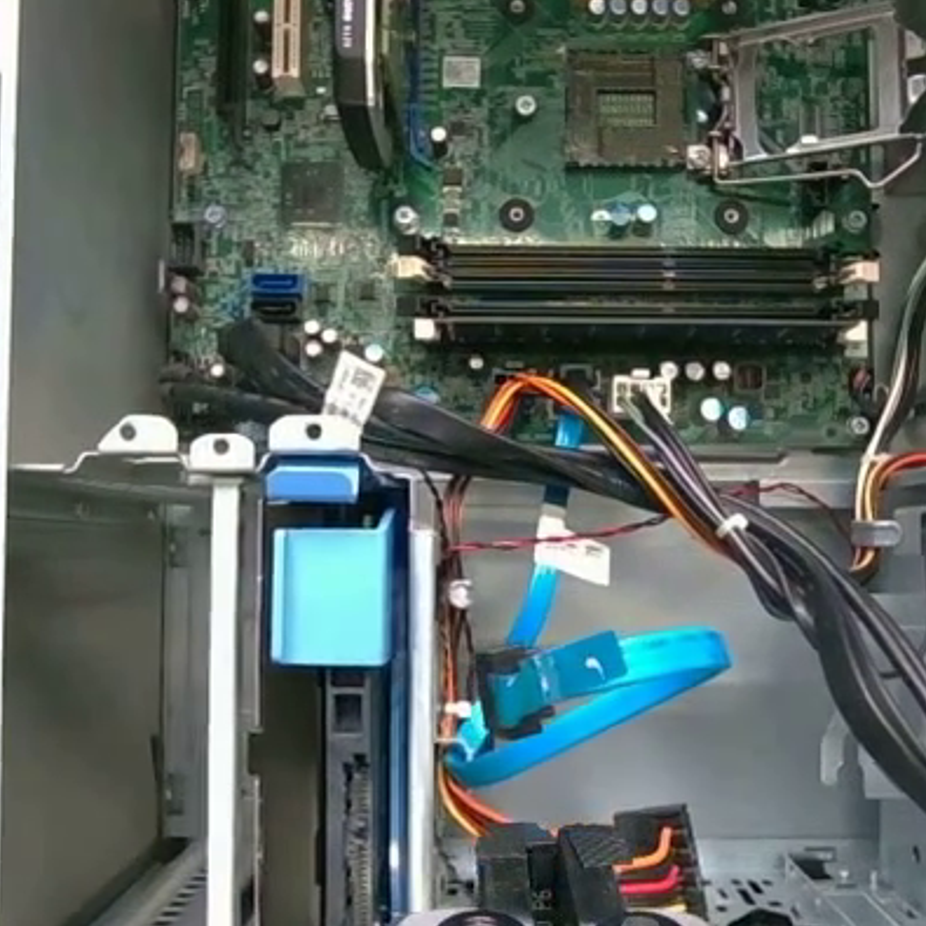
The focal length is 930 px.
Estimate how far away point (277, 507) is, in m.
0.182
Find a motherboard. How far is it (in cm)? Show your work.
Pixel: (455, 146)
Endpoints: (174, 195), (870, 195)
Size in pixels = 870 - 174 = 696 px
True size ≈ 24.2 cm
Depth = focal length * true size / size in pixels = 930 * 24.2 / 696 = 32.3 cm
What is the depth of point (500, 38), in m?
0.326
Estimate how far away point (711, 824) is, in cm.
33.2
